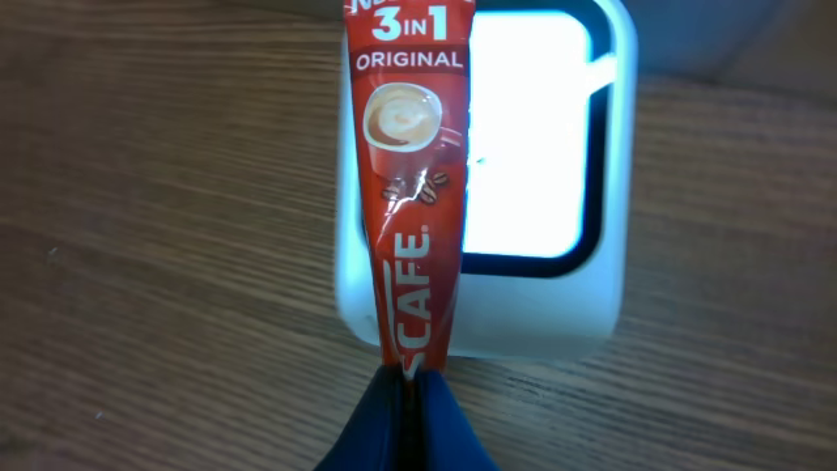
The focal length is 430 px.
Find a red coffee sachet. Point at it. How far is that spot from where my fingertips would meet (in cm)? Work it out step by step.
Where the fingertips would meet: pixel (413, 389), depth: about 9.5 cm
Red coffee sachet: pixel (408, 33), depth: about 8.5 cm
Forward = object depth - fingertip depth = 8.5 - 9.5 = -1.0 cm
Right of the fingertips: about -0.1 cm
Down from the fingertips: about -7.5 cm
Total distance = sqrt(forward^2 + right^2 + down^2) = sqrt((-1.0)^2 + (-0.1)^2 + (-7.5)^2) = 7.6 cm
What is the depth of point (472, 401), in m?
0.17
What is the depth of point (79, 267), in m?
0.21
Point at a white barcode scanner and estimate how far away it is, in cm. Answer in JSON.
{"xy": [553, 46], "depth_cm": 13.2}
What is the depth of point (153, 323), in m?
0.20
